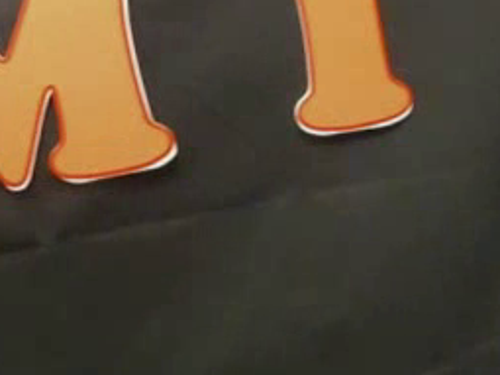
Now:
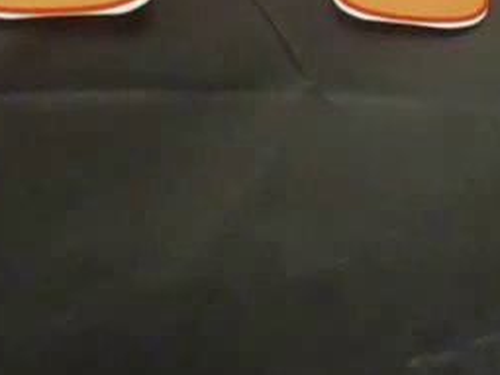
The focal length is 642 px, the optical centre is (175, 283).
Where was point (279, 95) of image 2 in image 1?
[279, 202]
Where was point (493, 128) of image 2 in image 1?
[438, 191]
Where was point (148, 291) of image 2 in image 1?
[219, 356]
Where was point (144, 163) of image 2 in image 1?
[197, 267]
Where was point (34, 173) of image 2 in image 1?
[122, 286]
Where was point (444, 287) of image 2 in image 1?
[434, 313]
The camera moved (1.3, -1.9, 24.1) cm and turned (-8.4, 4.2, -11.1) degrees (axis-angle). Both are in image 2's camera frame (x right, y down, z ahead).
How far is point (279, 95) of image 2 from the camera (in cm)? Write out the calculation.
Same point in image 1: (279, 202)
Lens distortion: too large to triangulate
Depth ≈ 54.7 cm
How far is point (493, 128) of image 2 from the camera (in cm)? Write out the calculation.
Same point in image 1: (438, 191)
Lens distortion: too large to triangulate
Depth ≈ 55.8 cm
